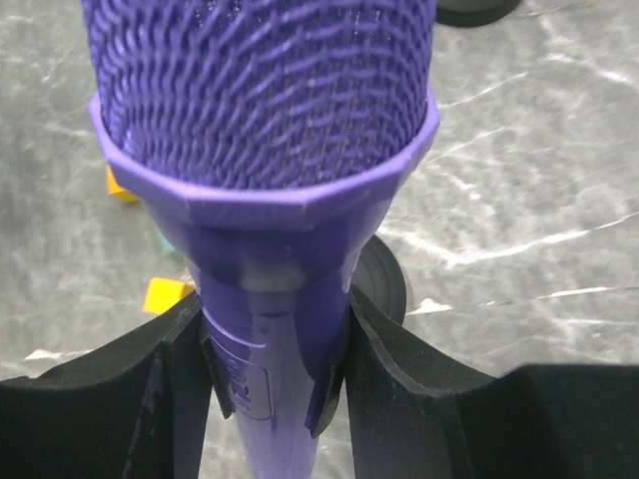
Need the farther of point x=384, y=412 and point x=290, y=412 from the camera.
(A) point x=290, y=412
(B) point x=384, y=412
A
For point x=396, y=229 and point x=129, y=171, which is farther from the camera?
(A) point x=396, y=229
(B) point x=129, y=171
A
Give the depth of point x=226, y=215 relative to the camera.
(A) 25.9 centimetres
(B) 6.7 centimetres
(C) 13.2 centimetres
B
